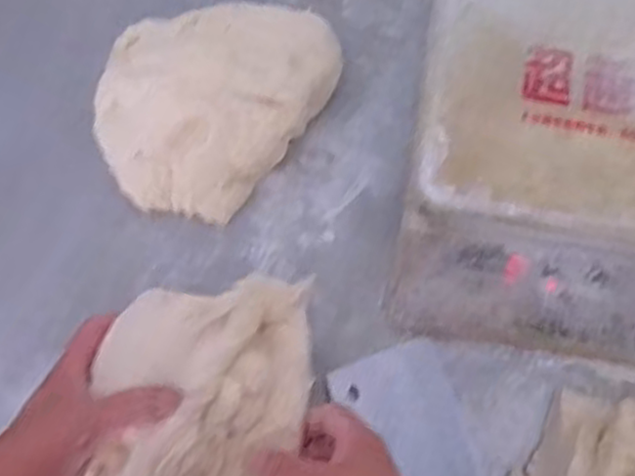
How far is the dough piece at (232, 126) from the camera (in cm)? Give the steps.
Opposite edges: (95, 90), (334, 90)
Real span ≈ 20.5 cm
Span in pixels = 334 - 95 = 239 px
Focal length ≈ 730 px
Distance = focal length · real span / span in pixels = 730 · 20.5 / 239 = 62.6 cm
